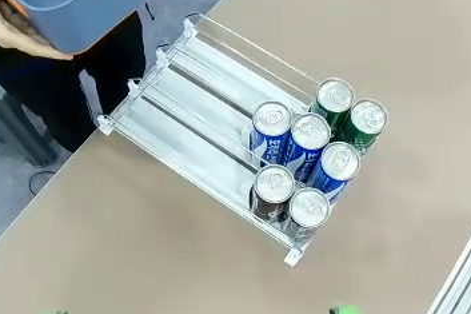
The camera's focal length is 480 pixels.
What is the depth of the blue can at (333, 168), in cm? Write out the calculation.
Actual span ≈ 4.6 cm
Edge pixels: (320, 158), (349, 180)
Apparent span = sqrt((349 - 320)^2 + (180 - 158)^2) = 36 px
Distance = focal length * actual span / apparent span = 480 * 4.6 / 36 = 61.3 cm
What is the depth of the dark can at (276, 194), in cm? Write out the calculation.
Actual span ≈ 4.9 cm
Edge pixels: (253, 187), (290, 198)
Apparent span = sqrt((290 - 253)^2 + (198 - 187)^2) = 39 px
Distance = focal length * actual span / apparent span = 480 * 4.9 / 39 = 60.3 cm
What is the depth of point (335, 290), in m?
0.67
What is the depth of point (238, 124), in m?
0.76
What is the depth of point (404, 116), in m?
0.76
